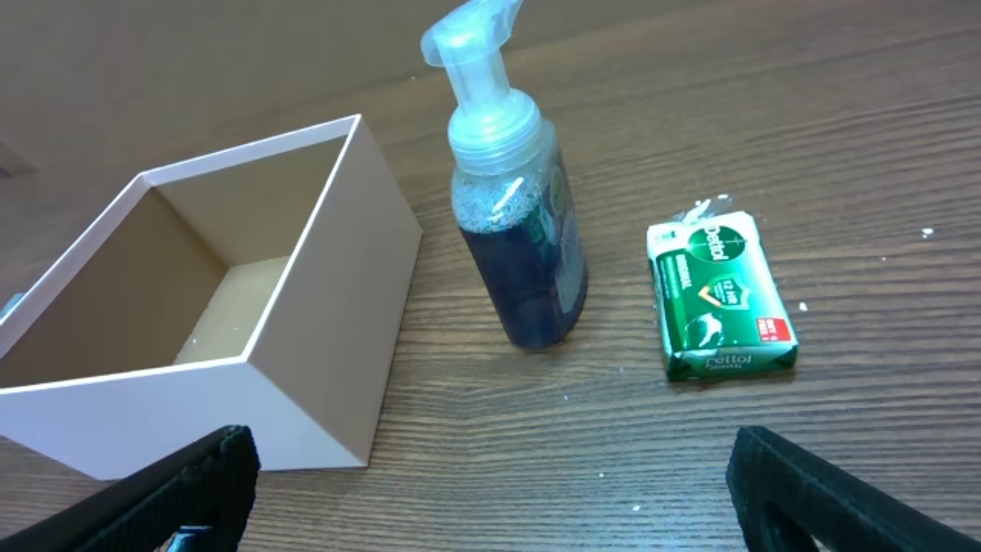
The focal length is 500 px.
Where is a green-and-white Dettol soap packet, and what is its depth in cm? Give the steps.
Pixel: (727, 330)
Opposite edges: (658, 307), (776, 288)
Size in pixels = √((776 - 658)² + (307 - 288)²) = 120 px
Real size ≈ 5.4 cm
Depth = focal length · real size / size in pixels = 500 · 5.4 / 120 = 22.5 cm
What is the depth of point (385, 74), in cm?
63.8
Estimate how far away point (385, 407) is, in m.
0.282
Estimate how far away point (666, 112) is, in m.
0.402
